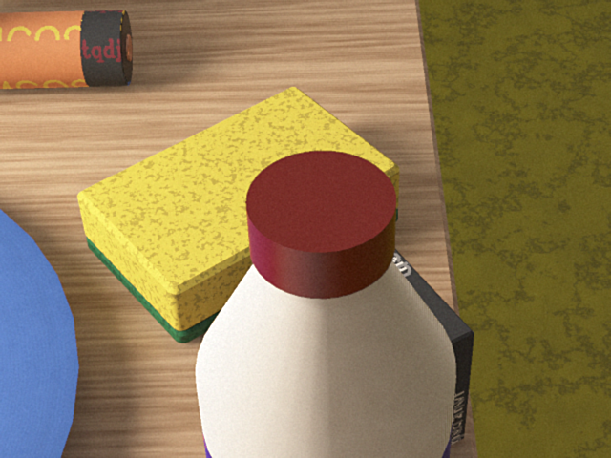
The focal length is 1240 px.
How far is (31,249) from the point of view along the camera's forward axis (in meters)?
0.456

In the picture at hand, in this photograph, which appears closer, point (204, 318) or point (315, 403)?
point (315, 403)

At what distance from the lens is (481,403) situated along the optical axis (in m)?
1.442

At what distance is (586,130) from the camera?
1.790 meters

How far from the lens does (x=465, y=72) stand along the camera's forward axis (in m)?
1.896

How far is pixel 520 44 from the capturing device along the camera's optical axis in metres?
1.945

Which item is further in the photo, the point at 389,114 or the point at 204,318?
the point at 389,114

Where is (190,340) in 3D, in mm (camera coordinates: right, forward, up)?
(-41, 442, -40)

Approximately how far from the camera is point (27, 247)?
457mm

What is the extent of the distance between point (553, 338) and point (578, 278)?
110 mm

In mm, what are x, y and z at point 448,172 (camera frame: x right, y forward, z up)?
(199, 1733, 79)

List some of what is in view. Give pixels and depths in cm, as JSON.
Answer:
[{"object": "battery", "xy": [65, 49], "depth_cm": 52.9}]

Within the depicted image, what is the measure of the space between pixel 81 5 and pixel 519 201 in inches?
45.64

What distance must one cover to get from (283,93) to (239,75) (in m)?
0.062

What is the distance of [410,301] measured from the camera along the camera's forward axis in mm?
266

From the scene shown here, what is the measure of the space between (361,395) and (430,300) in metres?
0.128

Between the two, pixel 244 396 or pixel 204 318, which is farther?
pixel 204 318

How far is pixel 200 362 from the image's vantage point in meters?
0.280
